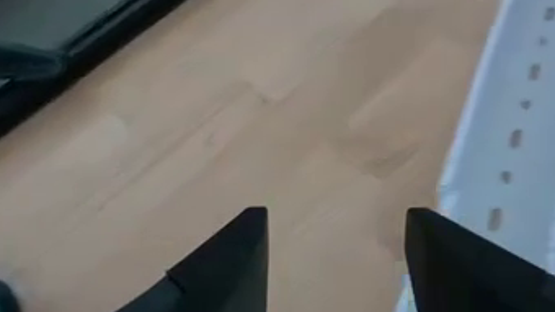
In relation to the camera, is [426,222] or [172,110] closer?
[426,222]

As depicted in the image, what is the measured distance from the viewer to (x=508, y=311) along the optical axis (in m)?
0.067

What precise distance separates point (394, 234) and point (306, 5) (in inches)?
7.19

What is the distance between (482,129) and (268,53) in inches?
5.70

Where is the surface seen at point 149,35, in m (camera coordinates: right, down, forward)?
(-0.091, -0.087, 0.379)

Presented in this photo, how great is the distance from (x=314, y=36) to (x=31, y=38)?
1499 mm

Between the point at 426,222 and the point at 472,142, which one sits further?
the point at 472,142

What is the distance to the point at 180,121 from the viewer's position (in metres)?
0.329

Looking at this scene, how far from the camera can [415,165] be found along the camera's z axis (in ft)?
0.920

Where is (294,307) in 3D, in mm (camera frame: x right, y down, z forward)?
(8, 71, 251)

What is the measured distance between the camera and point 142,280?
0.274 meters

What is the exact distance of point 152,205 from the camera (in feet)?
0.981

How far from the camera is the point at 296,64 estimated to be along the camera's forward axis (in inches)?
13.30

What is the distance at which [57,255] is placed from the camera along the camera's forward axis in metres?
0.292

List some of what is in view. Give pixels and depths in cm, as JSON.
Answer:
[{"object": "slotted white duct", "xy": [536, 123], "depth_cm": 27.7}]

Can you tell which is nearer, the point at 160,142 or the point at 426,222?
the point at 426,222

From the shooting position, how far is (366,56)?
330mm

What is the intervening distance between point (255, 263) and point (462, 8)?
300 millimetres
